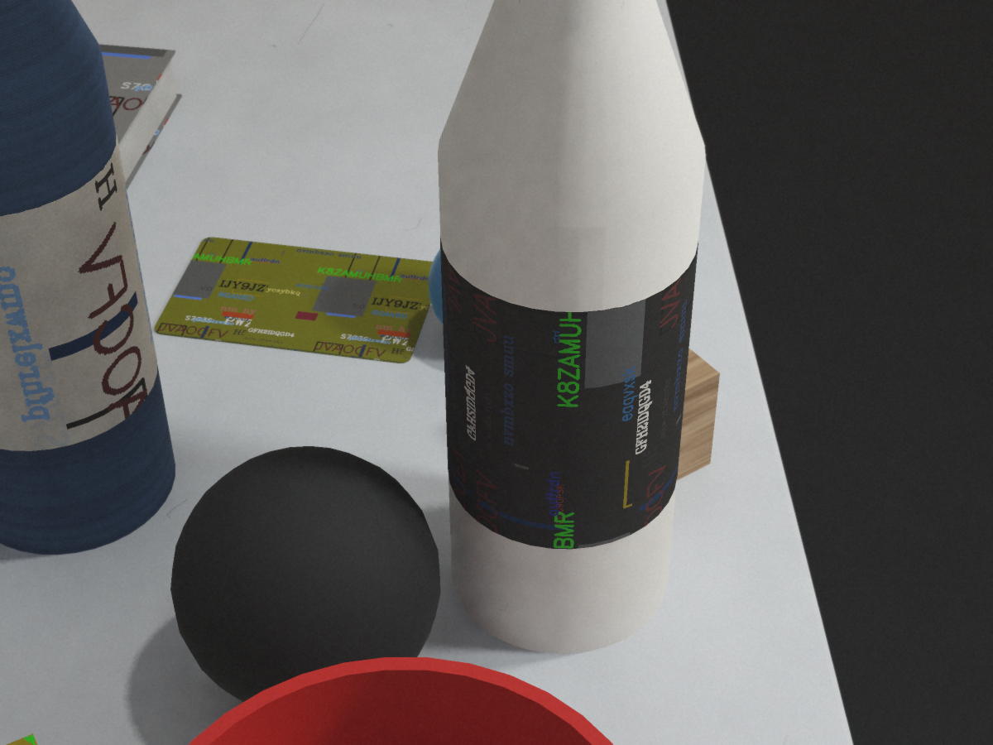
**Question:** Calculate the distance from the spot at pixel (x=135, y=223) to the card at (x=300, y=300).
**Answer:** Approximately 8 centimeters.

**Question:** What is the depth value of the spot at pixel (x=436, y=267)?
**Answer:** Approximately 52 centimeters.

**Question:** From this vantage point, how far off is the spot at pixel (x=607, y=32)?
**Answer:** Approximately 34 centimeters.

